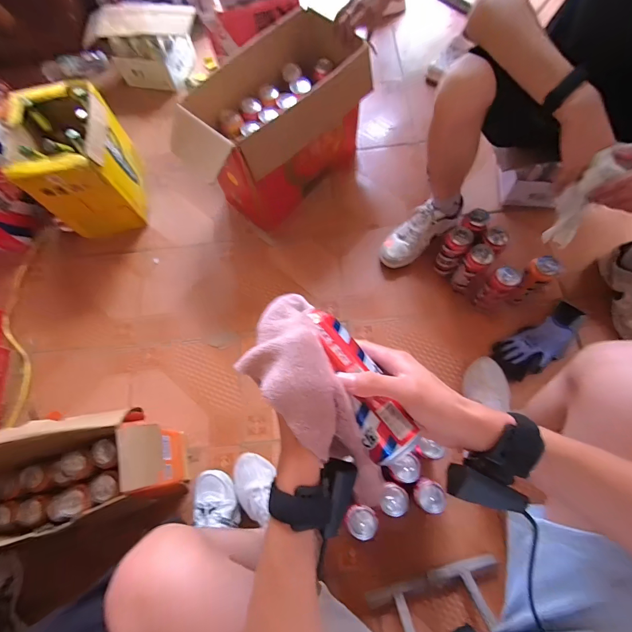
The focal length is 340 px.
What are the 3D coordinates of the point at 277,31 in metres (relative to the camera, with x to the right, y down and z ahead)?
(-0.092, -0.699, 0.888)

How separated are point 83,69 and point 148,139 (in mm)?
471

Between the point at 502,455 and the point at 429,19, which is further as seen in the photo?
the point at 429,19

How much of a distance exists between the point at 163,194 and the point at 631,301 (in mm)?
1363

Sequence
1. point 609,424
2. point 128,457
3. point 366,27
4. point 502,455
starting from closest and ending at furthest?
point 502,455 → point 609,424 → point 128,457 → point 366,27

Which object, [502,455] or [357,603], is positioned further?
[357,603]

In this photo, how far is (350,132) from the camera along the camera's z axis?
1.071 m

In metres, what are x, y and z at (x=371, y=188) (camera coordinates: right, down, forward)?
(0.195, -0.432, 1.190)

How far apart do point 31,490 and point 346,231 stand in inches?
39.92

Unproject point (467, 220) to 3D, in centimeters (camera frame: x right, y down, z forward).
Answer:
(39.4, -24.4, 88.3)

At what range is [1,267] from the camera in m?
1.088

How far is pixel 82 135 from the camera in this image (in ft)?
3.018

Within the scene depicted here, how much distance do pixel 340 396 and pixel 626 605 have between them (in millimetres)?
362

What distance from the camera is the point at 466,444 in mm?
300

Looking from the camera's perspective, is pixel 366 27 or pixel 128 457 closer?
pixel 128 457

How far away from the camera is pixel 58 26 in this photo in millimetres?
1306

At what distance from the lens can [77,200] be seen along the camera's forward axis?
0.994 meters

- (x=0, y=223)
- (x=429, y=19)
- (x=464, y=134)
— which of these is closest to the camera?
(x=464, y=134)

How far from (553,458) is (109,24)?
1689mm

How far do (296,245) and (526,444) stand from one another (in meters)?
0.857

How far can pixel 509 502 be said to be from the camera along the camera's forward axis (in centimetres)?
29.8

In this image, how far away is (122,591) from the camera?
11.55 inches

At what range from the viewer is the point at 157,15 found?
1223 millimetres
